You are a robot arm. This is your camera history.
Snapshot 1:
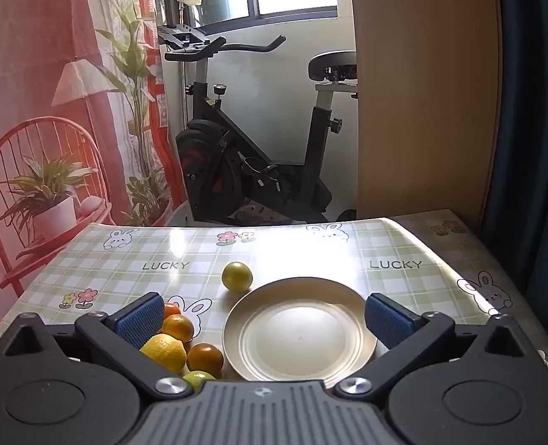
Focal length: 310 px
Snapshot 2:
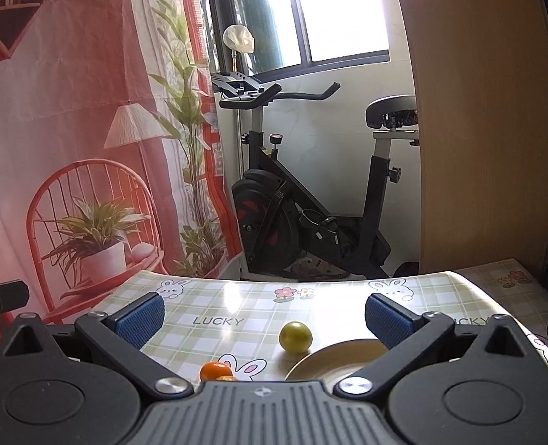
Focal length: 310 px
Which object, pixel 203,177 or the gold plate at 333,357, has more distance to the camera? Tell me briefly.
Pixel 203,177 is further away.

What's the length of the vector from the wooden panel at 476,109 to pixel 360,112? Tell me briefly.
About 821 mm.

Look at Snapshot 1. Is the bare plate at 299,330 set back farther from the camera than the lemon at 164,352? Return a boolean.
True

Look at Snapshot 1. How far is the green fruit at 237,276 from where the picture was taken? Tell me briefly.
It's 461 mm away.

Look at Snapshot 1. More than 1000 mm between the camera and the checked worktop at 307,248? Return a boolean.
False

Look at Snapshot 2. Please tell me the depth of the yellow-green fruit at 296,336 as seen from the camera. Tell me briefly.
It's 411 mm away.

